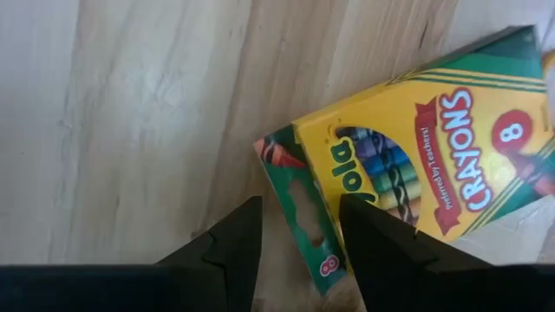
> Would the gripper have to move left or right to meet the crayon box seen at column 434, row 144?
right
